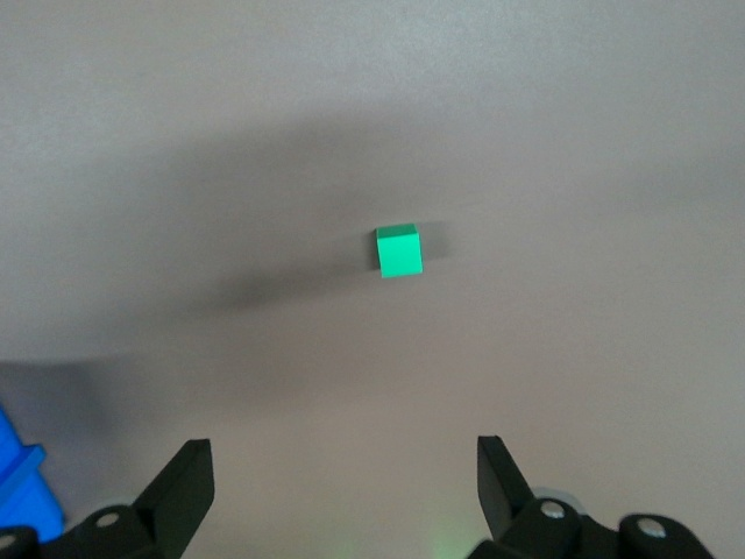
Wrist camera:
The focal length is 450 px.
Please work out how wide the small bright green cube is. A rough figure will do.
~4 cm
Is it the blue bin or the small bright green cube that's closer to the camera?
the small bright green cube
Roughly how far is the small bright green cube near [399, 247] from the blue bin near [29, 503] in the actual scene? A rough figure will do.
~50 cm
